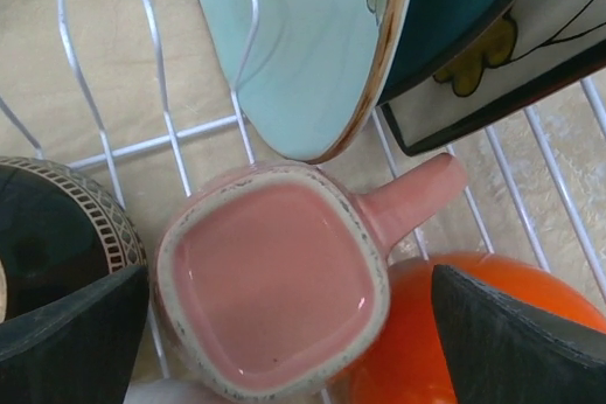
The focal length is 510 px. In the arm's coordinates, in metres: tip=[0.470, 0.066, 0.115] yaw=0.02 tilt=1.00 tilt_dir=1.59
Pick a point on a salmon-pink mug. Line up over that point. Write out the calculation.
Salmon-pink mug: at (271, 288)
Where the gripper would land: (288, 274)
Gap right in the image: about -0.004 m
Gap up in the image: about -0.003 m
Image right, in the arm's axes = (cos(yaw), sin(yaw)) = (cos(0.02), sin(0.02)) = (1.000, 0.020)
Image up, in the arm's axes = (-sin(yaw), cos(yaw)) = (-0.020, 1.000)
Move = gap right * image right + gap up * image up = -0.004 * (1.000, 0.020) + (-0.003) * (-0.020, 1.000) = (-0.004, -0.003) m
Target = tip + move = (0.470, 0.066) + (-0.004, -0.003) = (0.466, 0.063) m
Distance to move = sqrt((-0.004)^2 + (-0.003)^2) = 0.005 m
Lined up before moving (within 0.02 m)? 0.005 < 0.02, so yes
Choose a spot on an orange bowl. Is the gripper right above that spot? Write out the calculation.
Orange bowl: at (402, 394)
Where the gripper would land: (288, 274)
Gap right in the image: about 0.039 m
Gap up in the image: about -0.040 m
Image right, in the arm's axes = (cos(yaw), sin(yaw)) = (cos(0.02), sin(0.02)) = (1.000, 0.020)
Image up, in the arm's axes = (-sin(yaw), cos(yaw)) = (-0.020, 1.000)
Move = gap right * image right + gap up * image up = 0.039 * (1.000, 0.020) + (-0.040) * (-0.020, 1.000) = (0.040, -0.039) m
Target = tip + move = (0.470, 0.066) + (0.040, -0.039) = (0.510, 0.027) m
Distance to move = sqrt(0.040^2 + (-0.039)^2) = 0.056 m
Lined up (within 0.02 m)? 0.056 >= 0.02, so no
